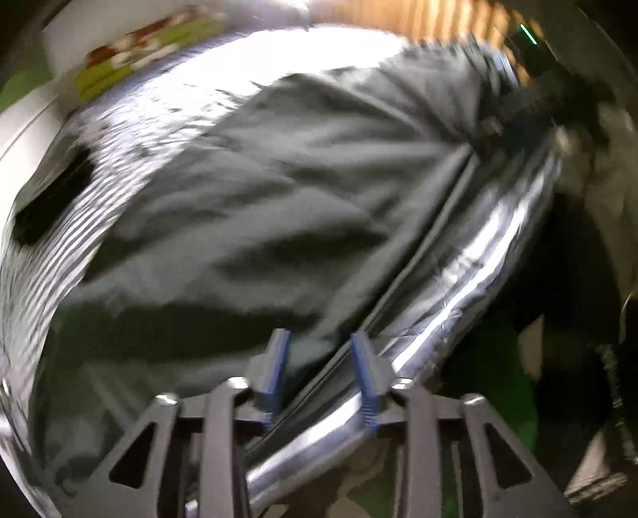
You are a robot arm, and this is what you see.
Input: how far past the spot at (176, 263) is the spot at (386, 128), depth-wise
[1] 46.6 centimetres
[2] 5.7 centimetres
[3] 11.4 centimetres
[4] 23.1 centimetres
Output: 2
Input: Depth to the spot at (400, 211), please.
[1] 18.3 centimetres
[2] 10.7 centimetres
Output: 1
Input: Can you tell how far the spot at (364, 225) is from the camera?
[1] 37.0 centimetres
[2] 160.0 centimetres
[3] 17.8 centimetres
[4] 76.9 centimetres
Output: 3
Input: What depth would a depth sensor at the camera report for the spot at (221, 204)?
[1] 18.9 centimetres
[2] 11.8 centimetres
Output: 1
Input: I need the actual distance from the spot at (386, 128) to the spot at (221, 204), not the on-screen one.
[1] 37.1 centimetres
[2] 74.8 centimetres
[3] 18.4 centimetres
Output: 3
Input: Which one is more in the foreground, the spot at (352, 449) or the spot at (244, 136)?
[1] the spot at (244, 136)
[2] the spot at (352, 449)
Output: 2
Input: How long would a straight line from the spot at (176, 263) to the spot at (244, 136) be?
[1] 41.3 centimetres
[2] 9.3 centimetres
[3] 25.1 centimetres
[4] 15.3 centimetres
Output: 4
